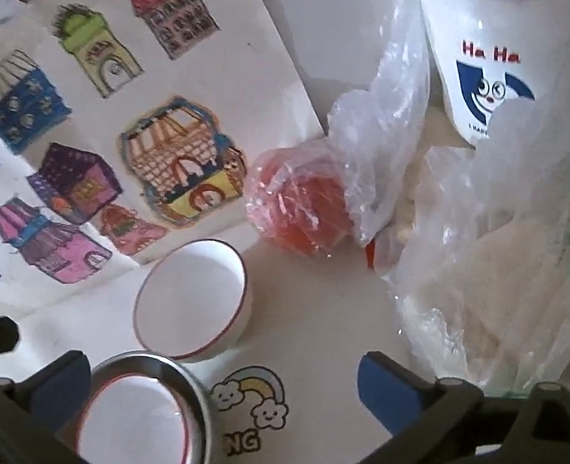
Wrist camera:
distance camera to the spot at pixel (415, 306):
0.19 meters
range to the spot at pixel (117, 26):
0.23 meters
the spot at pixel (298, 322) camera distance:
0.28 meters
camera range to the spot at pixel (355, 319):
0.27 meters
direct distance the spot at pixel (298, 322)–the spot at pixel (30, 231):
0.23 meters
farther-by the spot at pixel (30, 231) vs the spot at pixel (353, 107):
0.07 meters
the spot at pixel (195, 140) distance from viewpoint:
0.30 meters
